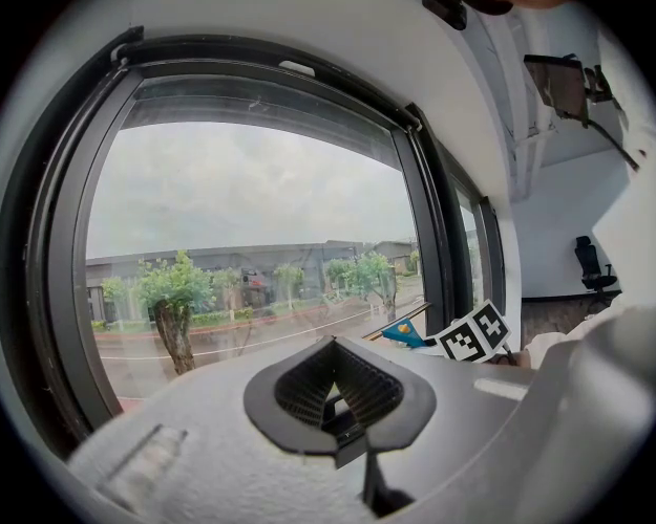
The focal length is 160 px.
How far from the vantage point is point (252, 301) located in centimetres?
25.5

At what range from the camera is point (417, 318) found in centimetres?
43.8

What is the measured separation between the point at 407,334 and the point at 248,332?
0.312 metres

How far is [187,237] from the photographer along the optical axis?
207mm

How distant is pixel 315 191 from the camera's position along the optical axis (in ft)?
1.047

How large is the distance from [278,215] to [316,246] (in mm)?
95

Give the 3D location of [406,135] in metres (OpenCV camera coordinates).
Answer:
(0.262, -0.425, 0.413)

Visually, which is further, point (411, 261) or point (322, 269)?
point (411, 261)

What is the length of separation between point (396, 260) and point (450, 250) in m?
0.164

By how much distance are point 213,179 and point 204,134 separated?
4.26 inches

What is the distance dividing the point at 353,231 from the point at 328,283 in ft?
0.441

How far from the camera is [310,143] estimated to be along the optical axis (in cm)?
31.5

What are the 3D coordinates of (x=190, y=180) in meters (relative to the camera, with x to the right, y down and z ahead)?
(-0.238, -0.140, 0.206)

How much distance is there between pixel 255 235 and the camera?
10.30 inches

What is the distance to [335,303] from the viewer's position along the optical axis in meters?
0.328

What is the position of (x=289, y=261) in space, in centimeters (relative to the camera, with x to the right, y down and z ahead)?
(-7.2, -0.1, 28.9)

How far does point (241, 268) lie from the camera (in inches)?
9.81

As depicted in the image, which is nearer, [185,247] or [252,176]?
[185,247]

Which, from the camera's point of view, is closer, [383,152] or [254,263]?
[254,263]

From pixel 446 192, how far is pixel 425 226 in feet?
0.410

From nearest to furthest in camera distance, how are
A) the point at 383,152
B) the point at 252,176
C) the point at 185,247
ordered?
the point at 185,247 < the point at 252,176 < the point at 383,152

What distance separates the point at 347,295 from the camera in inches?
13.53

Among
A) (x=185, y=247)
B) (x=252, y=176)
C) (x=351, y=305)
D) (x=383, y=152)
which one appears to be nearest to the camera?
(x=185, y=247)
